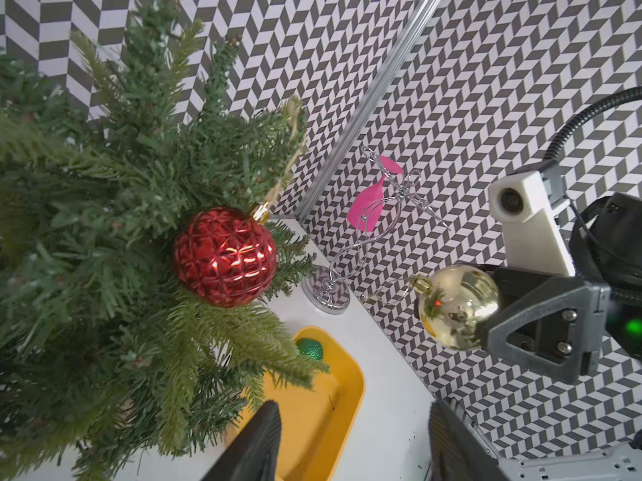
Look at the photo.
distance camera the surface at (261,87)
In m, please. 0.543 m
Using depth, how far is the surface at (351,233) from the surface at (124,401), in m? 0.710 m
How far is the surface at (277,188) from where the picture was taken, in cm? 16.6 cm
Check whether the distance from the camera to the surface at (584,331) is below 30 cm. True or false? true
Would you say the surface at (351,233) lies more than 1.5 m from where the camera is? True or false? false
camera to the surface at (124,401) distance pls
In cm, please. 18.2 cm
